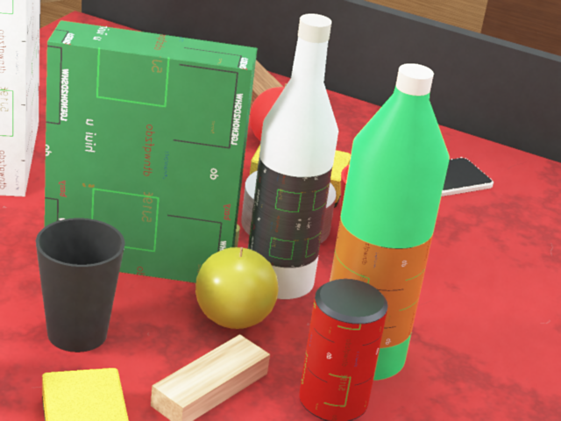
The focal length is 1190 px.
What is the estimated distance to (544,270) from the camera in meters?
1.367

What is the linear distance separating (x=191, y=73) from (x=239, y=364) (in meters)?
0.281

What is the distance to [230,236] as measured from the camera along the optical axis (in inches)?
48.43

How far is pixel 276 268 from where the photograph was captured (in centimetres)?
123.9

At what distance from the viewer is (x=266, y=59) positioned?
5.827 feet

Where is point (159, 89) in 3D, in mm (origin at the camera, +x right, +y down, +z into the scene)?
(-117, -117, 1150)

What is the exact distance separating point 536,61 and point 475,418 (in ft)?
2.067

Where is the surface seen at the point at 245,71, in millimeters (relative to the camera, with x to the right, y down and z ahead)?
(-33, -132, 1133)

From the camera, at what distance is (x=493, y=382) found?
117.9 centimetres

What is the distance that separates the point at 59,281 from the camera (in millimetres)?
1091

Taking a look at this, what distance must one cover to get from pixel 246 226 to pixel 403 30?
45.4 cm

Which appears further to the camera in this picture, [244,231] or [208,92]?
[244,231]

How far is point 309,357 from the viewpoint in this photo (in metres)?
1.082

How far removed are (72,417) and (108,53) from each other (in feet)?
1.139

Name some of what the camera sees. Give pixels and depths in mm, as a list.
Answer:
- block [209, 380]: 1095 mm
- bottle [394, 208]: 1057 mm

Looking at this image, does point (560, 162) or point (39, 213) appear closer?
point (39, 213)

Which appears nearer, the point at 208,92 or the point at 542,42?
the point at 208,92

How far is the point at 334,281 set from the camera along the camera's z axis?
1.080 meters
